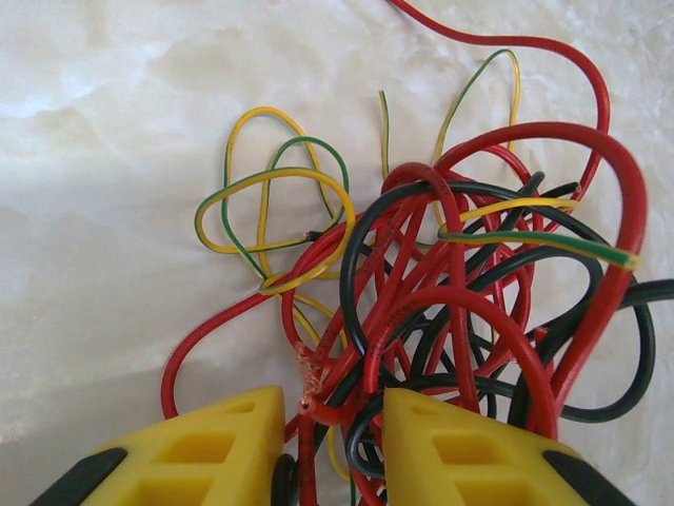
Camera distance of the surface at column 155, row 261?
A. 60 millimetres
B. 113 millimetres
B
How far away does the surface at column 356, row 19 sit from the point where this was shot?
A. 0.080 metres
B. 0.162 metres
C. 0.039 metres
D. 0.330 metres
B
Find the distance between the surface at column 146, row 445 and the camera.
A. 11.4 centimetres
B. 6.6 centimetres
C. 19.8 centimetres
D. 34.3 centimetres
B
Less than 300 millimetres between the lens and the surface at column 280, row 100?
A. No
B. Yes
B
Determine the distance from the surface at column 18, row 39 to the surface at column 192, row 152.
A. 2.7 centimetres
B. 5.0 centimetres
B
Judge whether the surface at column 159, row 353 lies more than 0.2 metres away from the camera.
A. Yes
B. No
B
